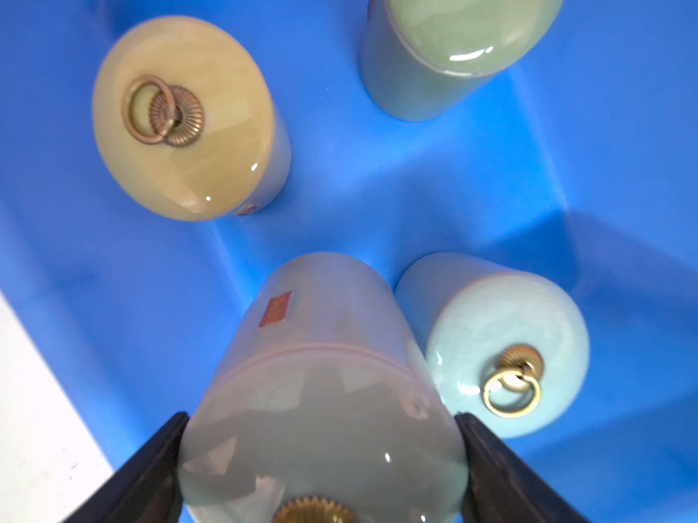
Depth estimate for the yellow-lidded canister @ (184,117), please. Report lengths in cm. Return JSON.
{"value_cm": 11.5}
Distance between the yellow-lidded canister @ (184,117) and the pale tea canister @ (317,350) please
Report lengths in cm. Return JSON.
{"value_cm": 10.1}
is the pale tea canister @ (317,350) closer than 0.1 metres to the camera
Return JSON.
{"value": true}
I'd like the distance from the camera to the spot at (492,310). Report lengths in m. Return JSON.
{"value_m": 0.151}
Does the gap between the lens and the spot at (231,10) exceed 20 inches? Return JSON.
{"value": false}
